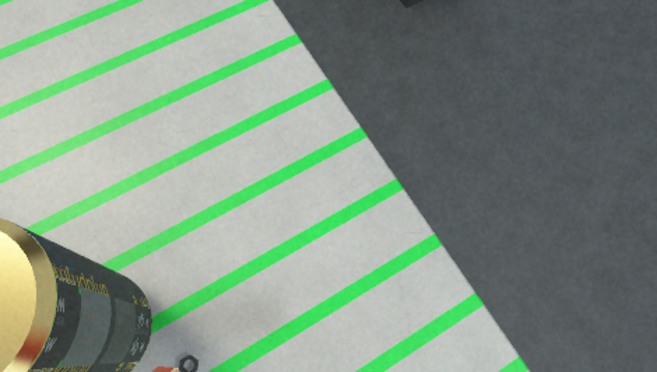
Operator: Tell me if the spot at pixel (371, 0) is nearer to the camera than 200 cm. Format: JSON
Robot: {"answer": true}
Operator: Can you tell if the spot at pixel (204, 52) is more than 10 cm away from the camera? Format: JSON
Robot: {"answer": true}
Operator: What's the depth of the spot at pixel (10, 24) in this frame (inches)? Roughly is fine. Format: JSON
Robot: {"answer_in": 12}
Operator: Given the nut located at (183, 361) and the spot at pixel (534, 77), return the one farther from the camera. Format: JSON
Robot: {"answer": "spot at pixel (534, 77)"}
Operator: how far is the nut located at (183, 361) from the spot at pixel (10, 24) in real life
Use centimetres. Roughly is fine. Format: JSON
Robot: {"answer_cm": 26}
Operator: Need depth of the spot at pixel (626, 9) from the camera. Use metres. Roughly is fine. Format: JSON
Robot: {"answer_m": 1.44}
